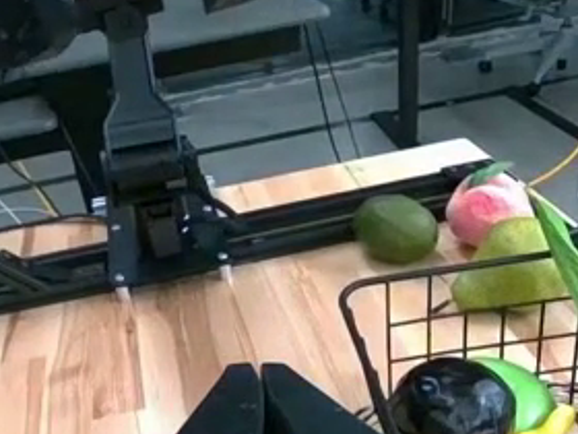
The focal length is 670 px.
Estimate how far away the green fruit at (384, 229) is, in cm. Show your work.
Physical span ≈ 7.6 cm
Edges: (354, 229), (436, 229)
Apparent span = 436 - 354 = 82 px
Depth = focal length · physical span / apparent span = 670 · 7.6 / 82 = 62.1 cm
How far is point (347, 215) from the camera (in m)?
0.72
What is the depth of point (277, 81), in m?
3.65
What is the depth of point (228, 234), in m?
0.71
